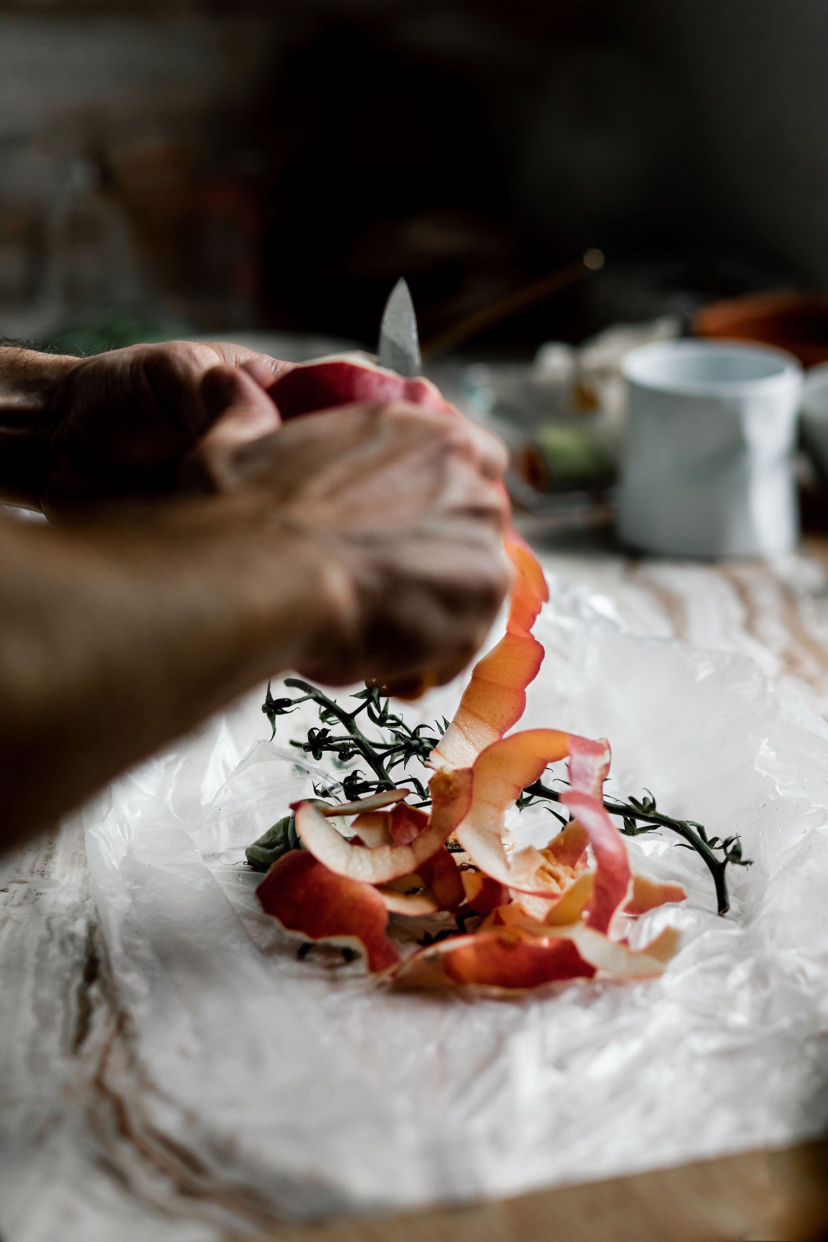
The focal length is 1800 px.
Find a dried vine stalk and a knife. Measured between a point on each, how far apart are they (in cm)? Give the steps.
Dried vine stalk: pixel (420, 752), depth ≈ 53.5 cm
Knife: pixel (400, 334), depth ≈ 53.9 cm
Difference across the image ≈ 12.5 cm
Depth difference = 53.9 - 53.5 = 0.4 cm
Straight-line distance = sqrt(difference across the image^2 + depth difference^2) = sqrt(12.5^2 + 0.4^2) = 12.5 cm
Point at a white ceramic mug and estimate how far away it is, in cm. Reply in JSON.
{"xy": [710, 450], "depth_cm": 81.5}
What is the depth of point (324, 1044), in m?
0.464
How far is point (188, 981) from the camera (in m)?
0.486
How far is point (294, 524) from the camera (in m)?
0.436
